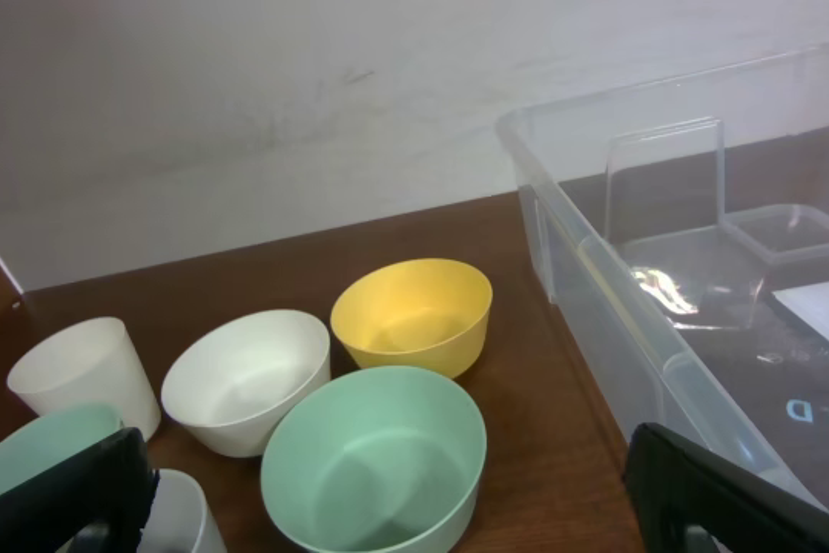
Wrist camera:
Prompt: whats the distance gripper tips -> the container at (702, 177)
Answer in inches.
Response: That's about 17.7 in.

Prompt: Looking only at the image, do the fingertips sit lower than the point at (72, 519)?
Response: No.

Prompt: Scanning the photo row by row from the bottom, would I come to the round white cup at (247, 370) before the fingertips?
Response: No.

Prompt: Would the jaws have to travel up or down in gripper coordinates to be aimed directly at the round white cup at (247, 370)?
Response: You'd move down.

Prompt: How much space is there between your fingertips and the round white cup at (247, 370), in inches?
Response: Around 12.6 in, I'd say.

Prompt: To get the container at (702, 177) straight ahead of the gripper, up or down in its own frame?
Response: Move the gripper down.

